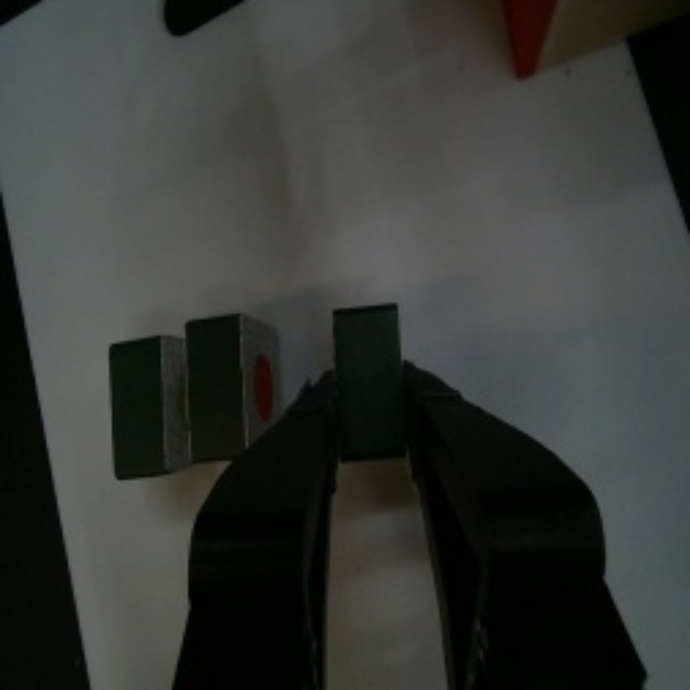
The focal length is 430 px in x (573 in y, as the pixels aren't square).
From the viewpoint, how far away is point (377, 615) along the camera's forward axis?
175 mm

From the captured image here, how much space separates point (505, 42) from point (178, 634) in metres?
0.239

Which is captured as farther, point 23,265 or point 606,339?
point 23,265

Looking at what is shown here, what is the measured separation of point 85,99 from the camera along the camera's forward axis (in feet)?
0.688

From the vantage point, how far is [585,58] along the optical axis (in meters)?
0.174

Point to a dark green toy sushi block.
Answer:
[369,347]

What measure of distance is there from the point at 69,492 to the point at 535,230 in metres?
0.226

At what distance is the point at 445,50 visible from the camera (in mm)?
183

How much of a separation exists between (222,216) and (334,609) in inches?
5.39

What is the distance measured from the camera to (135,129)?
20.4cm

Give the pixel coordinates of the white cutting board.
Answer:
(541,244)

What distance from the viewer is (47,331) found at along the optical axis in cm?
20.6

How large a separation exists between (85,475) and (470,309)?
0.183 meters

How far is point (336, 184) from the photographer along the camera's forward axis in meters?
0.186

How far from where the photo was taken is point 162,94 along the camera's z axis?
203 mm

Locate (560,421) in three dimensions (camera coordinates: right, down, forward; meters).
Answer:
(0.086, 0.023, 0.167)

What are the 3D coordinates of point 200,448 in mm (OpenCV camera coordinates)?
(-51, 27, 149)
